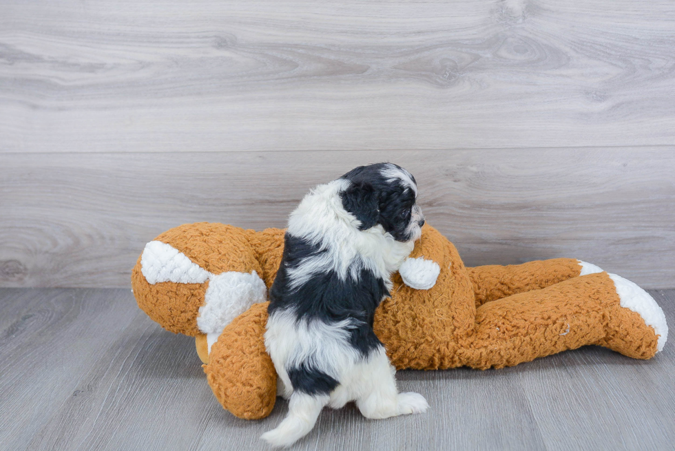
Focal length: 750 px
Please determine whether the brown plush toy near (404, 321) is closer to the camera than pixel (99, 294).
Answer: Yes.
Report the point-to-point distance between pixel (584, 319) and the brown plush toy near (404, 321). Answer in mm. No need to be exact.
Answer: 207 millimeters.
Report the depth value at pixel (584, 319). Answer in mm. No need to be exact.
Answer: 860 millimeters.
